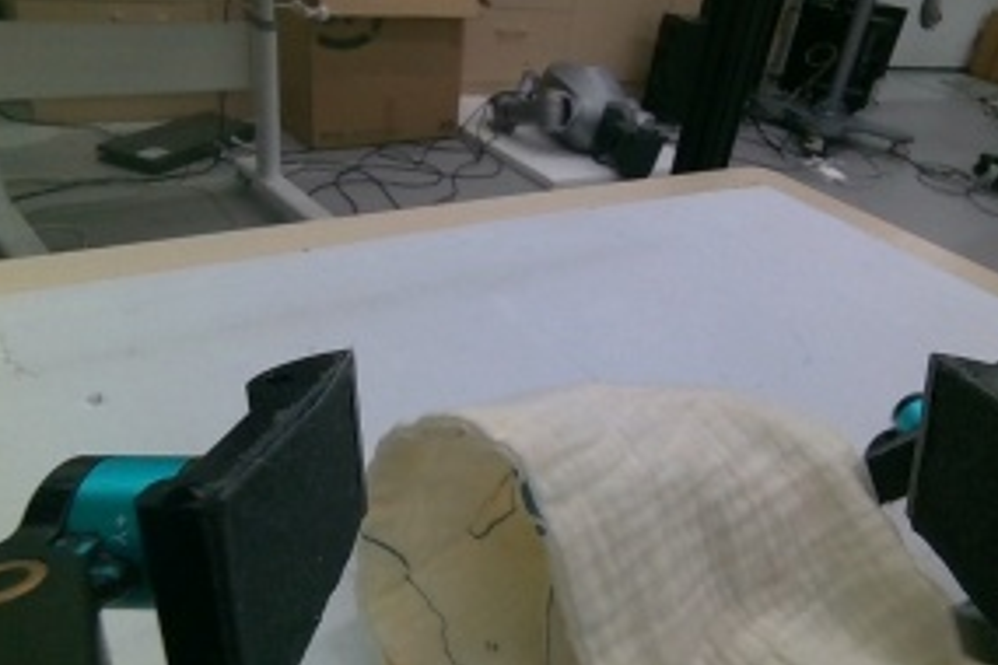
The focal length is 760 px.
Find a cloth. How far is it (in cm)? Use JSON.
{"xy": [653, 607], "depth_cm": 18.7}
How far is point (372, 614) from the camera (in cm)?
20.5
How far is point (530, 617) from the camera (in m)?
0.20
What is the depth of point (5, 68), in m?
1.47
